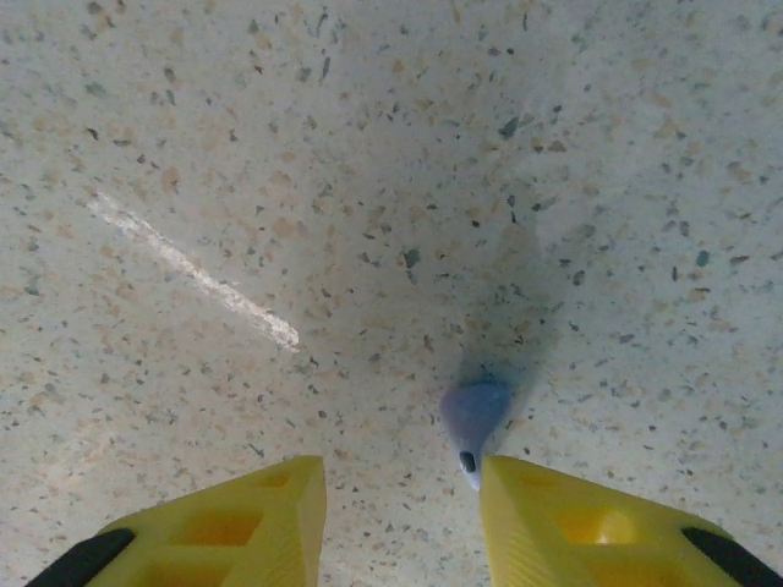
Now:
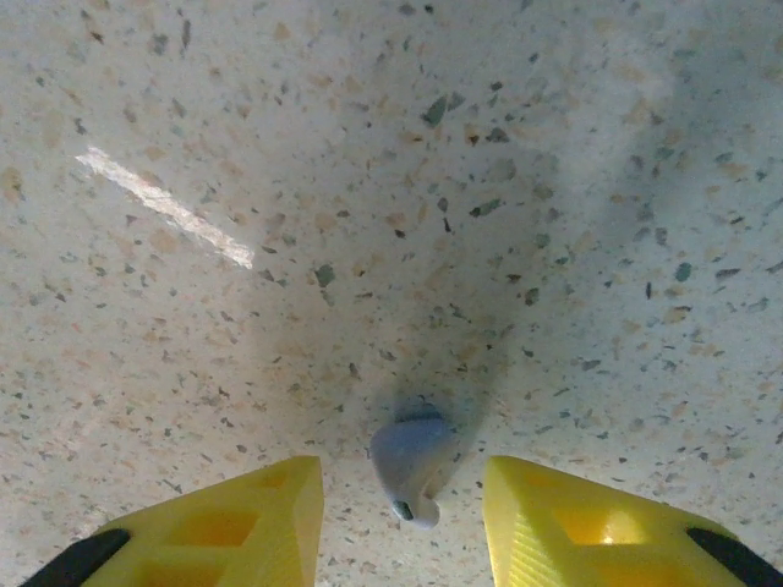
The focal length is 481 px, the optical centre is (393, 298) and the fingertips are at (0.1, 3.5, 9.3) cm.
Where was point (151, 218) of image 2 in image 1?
[276, 208]
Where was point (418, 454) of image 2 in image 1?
[475, 421]
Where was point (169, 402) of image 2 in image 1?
[266, 370]
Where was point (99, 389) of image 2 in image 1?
[207, 357]
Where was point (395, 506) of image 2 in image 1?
[452, 472]
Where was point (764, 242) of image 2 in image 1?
[767, 234]
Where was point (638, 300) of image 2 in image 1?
[665, 282]
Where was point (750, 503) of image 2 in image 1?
[765, 472]
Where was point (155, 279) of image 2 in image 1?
[271, 260]
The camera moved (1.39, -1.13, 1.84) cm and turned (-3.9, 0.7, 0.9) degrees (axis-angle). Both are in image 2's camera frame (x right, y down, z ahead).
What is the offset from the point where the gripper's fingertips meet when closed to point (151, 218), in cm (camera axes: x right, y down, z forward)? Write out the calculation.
In image 1: (276, 208)
Lens distortion: small
With the camera's turn undone = (276, 208) rotated by (3.9, -0.7, -0.9) degrees = (266, 175)
Disparity in x = 266 − 151 = 115 px
Pixels from centre = 266 − 393 = -127 px
Depth = (focal length × move right − pixels from centre × move ahead) / disparity = (481 × 1.39 − (-127) × 1.84) / 115 = (668.59 − (-233.68)) / 115 = 902.27 / 115 = 7.8 cm
Right of the camera = (x − centre x) × depth / focal length = (151 − 393) × 7.8 / 481 = -3.9 cm
Down from the camera = (y − centre y) × depth / focal length = (218 − 298) × 7.8 / 481 = -1.3 cm
Offset = (right, down, depth) − fingertips = (-3.9, -1.3, 7.8) − (0.1, 3.5, 9.3) = (-4.0, -4.8, -1.5) cm
Between the fingers? no
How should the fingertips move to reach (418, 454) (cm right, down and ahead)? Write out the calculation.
In image 1: (475, 421)
Lens distortion: small
With the camera's turn undone = (475, 421) rotated by (3.9, -0.7, -0.9) degrees = (469, 385)
Disparity in y = 385 − 454 = -69 px
Pixels from centre = 385 − 298 = 87 px
Depth = (focal length × move down − pixels from centre × move ahead) / disparity = (481 × (-1.13) − 87 × 1.84) / (-69) = (-543.53 − 160.08) / (-69) = -703.61 / (-69) = 10.2 cm
Right of the camera = (x − centre x) × depth / focal length = (418 − 393) × 10.2 / 481 = 0.5 cm
Down from the camera = (y − centre y) × depth / focal length = (454 − 298) × 10.2 / 481 = 3.3 cm
Offset = (right, down, depth) − fingertips = (0.5, 3.3, 10.2) − (0.1, 3.5, 9.3) = (0.4, -0.2, 0.9) cm
Between the fingers? maybe
